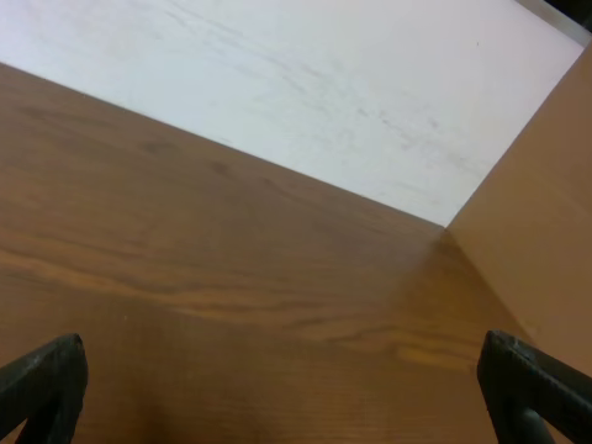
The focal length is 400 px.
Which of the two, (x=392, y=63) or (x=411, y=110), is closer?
(x=392, y=63)

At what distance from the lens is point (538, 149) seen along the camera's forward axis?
644mm

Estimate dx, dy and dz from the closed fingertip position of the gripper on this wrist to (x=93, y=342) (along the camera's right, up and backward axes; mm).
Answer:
(-129, -45, -161)

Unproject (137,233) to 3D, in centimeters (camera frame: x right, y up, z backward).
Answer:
(-14.5, -1.1, -35.9)

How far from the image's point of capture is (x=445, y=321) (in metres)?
0.496

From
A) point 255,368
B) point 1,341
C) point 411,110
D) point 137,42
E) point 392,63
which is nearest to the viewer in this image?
point 1,341

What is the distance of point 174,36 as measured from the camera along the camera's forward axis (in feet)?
1.674

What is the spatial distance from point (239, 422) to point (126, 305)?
4.62 inches

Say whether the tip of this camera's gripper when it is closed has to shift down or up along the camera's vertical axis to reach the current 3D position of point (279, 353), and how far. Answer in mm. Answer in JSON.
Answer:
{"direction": "down", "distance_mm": 72}

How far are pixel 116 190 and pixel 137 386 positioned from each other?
0.215 metres

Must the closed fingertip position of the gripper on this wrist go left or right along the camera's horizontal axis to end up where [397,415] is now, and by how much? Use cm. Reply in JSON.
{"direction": "right", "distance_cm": 8.8}

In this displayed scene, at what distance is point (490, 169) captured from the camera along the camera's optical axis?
2.363 ft

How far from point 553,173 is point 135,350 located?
0.620 m

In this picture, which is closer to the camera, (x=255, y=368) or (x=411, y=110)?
(x=255, y=368)

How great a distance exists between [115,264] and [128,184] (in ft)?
0.411

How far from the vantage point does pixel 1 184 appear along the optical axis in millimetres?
327

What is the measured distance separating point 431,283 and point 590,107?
34.3 cm

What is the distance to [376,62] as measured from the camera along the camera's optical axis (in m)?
0.578

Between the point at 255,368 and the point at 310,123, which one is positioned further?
the point at 310,123

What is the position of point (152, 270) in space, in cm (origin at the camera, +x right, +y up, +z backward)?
(-12.1, -4.1, -33.1)

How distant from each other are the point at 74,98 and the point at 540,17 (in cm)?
65.8

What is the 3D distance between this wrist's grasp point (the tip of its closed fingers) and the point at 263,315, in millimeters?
263

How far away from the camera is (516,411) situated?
0.082 meters

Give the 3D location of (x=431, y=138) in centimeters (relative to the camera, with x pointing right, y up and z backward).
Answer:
(22.1, 13.7, -66.6)

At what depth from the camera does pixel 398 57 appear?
57.9 centimetres

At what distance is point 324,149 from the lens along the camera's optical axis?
64.2cm

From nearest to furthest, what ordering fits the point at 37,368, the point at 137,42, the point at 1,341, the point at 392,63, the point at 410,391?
the point at 37,368
the point at 1,341
the point at 410,391
the point at 137,42
the point at 392,63
